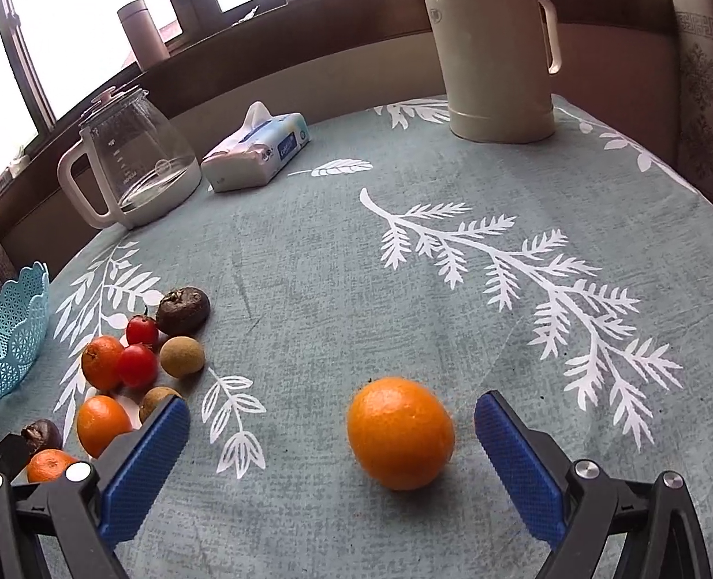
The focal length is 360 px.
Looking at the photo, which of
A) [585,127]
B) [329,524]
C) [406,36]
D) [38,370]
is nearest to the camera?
[329,524]

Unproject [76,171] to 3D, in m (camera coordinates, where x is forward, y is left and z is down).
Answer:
(0.602, 0.643, -0.281)

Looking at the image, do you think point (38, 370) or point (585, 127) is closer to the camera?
point (38, 370)

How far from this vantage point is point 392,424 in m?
0.114

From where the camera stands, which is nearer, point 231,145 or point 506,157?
point 506,157

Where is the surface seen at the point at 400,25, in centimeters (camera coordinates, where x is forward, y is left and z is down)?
(47.9, -8.4, -44.6)

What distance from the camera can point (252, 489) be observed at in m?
0.138

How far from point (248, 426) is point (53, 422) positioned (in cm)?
19.5

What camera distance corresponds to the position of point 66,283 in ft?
1.211

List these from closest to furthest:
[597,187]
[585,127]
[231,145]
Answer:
[597,187], [585,127], [231,145]

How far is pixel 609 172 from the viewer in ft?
0.773

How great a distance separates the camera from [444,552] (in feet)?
0.327

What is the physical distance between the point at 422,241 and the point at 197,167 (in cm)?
41.2

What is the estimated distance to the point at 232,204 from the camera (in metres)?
0.367

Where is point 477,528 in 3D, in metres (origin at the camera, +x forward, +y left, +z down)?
(0.103, -0.046, 0.087)

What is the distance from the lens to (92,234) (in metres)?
0.707

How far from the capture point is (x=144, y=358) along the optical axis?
0.199 meters

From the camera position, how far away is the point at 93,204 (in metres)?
0.657

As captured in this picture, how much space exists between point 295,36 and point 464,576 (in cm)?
67.9

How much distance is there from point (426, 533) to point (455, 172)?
0.877 ft

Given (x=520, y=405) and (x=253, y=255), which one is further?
(x=253, y=255)

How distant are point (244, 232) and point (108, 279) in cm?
19.0

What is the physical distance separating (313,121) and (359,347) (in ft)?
1.703
